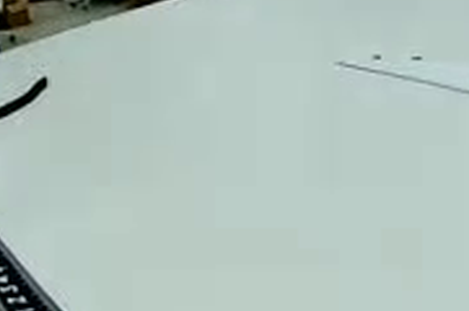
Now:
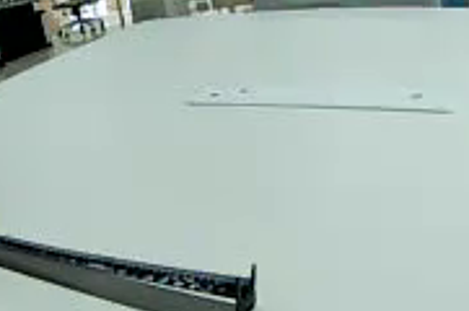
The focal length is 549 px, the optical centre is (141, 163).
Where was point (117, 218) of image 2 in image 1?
[140, 234]
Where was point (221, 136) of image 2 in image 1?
[359, 123]
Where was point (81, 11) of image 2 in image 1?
out of view
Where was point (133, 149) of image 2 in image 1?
[234, 119]
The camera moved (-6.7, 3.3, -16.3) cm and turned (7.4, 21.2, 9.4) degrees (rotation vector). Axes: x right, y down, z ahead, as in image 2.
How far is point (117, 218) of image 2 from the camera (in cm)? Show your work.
In image 1: (140, 234)
Lens distortion: small
Corrected for the turn = (140, 234) rotated by (-7.4, -21.2, -9.4) degrees = (-56, 333)
Parallax in x = -56 - 117 = -173 px
Pixels from centre = -56 - 141 = -197 px
Depth = (focal length * move right - pixels from centre * move ahead) / parallax = (549 * (-6.7) - (-197) * (-16.3)) / (-173) = (-3678.3 - 3211.1) / (-173) = -6889.4 / (-173) = 39.8 cm
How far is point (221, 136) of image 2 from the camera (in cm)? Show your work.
In image 1: (359, 123)
Lens distortion: too large to triangulate
Depth ~ 51.4 cm
